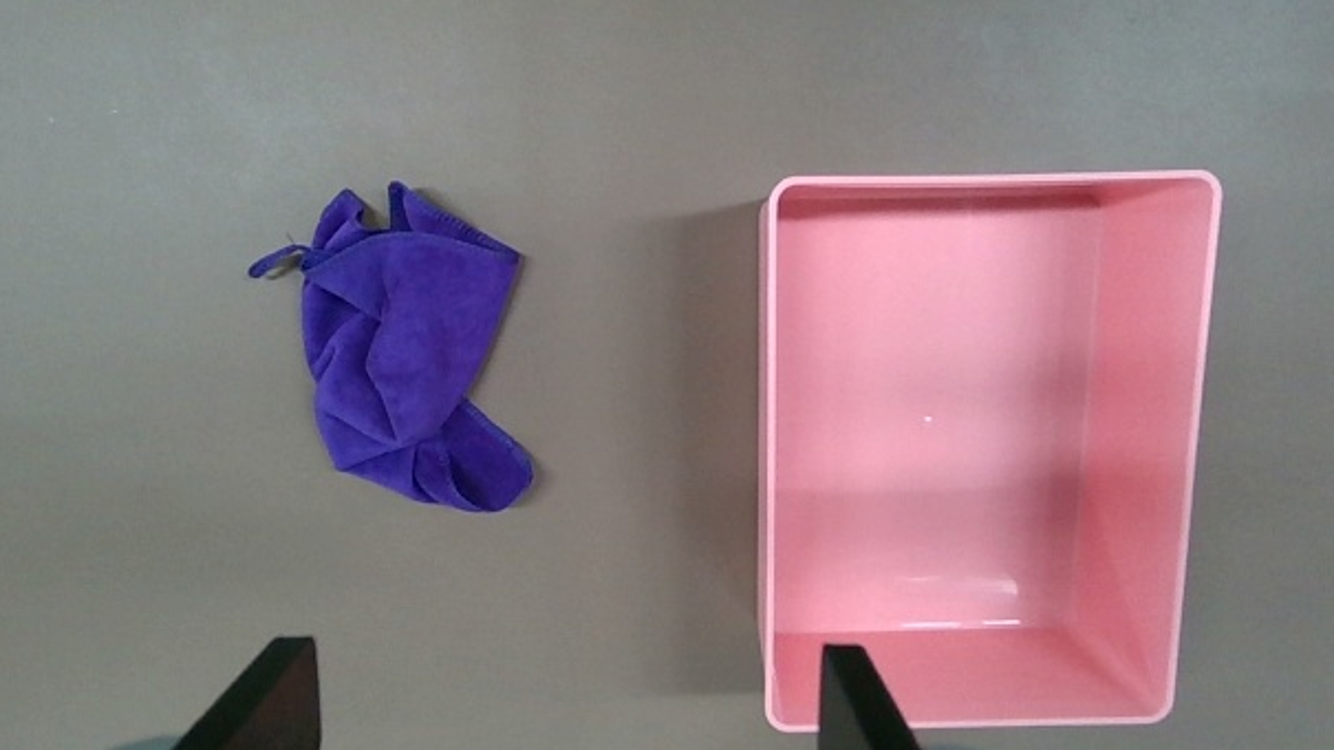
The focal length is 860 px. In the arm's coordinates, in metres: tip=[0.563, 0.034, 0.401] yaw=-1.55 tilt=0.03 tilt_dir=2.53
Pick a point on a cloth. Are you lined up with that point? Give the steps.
Cloth: at (409, 356)
Going straight down, the gripper lands at: (621, 356)
Gap right in the image ≈ -0.131 m
Gap up in the image ≈ 0.007 m
Image right, in the arm's axes = (cos(yaw), sin(yaw)) = (cos(-1.55), sin(-1.55)) = (0.021, -1.000)
Image up, in the arm's axes = (-sin(yaw), cos(yaw)) = (1.000, 0.021)
Move = gap right * image right + gap up * image up = -0.131 * (0.021, -1.000) + 0.007 * (1.000, 0.021) = (0.004, 0.131) m
Target = tip + move = (0.563, 0.034) + (0.004, 0.131) = (0.567, 0.165) m
Distance to move = sqrt(0.004^2 + 0.131^2) = 0.131 m
Lined up (within 0.02 m)? 0.131 >= 0.02, so no
